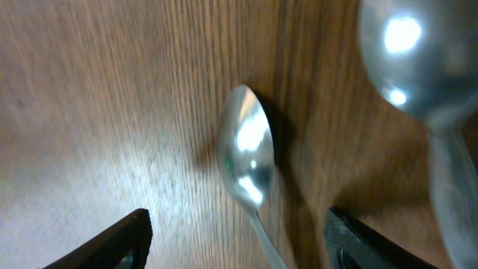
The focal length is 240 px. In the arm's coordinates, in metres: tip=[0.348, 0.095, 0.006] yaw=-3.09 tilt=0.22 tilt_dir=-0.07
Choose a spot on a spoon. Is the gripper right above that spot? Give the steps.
Spoon: pixel (246, 164)
Going straight down, the gripper lands at: (242, 207)
Offset right in the image ≈ 0.002 m
Offset up in the image ≈ 0.027 m
Image right, in the arm's axes = (cos(yaw), sin(yaw)) = (cos(-3.09), sin(-3.09)) = (-0.999, -0.052)
Image up, in the arm's axes = (-sin(yaw), cos(yaw)) = (0.052, -0.999)
Move = offset right × image right + offset up × image up = 0.002 × (-0.999, -0.052) + 0.027 × (0.052, -0.999) = (-0.001, -0.027) m
New position = tip + move = (0.348, 0.095) + (-0.001, -0.027) = (0.347, 0.068) m
Distance to move = √((-0.001)² + (-0.027)²) = 0.027 m
Lined up (within 0.02 m)? 0.027 ≥ 0.02, so no
